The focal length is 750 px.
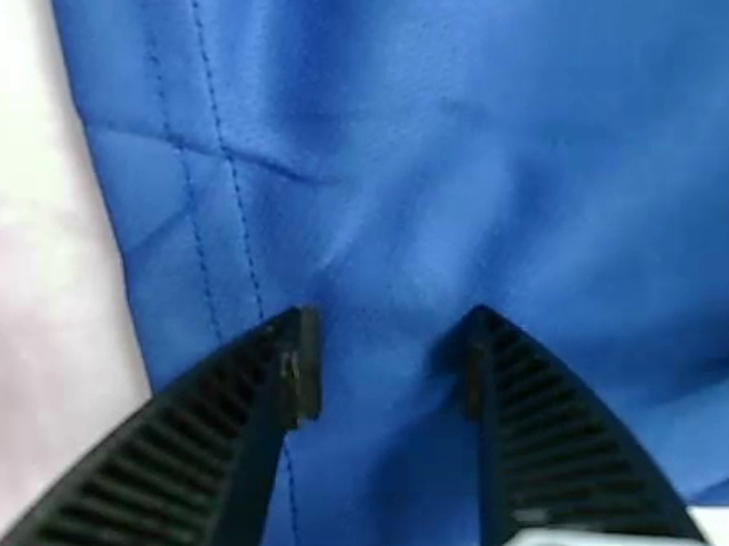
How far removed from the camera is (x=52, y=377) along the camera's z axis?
0.441 ft

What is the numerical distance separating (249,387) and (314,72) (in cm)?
4.9

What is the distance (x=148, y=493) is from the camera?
8.9 centimetres

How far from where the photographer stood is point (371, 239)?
12.1cm

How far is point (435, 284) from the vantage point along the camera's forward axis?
12.1 cm

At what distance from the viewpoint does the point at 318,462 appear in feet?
0.434

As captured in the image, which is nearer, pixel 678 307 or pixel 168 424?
pixel 168 424

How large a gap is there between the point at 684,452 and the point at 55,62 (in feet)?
0.399

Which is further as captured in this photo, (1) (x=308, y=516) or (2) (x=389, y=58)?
(1) (x=308, y=516)

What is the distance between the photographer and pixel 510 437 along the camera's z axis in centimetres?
9.8

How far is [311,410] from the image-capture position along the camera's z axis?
0.398 ft

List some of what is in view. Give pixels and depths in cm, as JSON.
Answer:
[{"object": "blue shirt", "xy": [520, 77], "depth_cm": 11.7}]

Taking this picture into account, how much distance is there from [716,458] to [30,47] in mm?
131

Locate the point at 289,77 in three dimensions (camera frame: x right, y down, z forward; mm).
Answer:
(-12, -31, 116)

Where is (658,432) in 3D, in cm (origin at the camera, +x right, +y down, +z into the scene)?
(4.9, 2.7, 12.9)

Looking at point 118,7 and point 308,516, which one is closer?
point 118,7

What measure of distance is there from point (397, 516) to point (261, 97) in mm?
75

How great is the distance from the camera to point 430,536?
0.441 feet
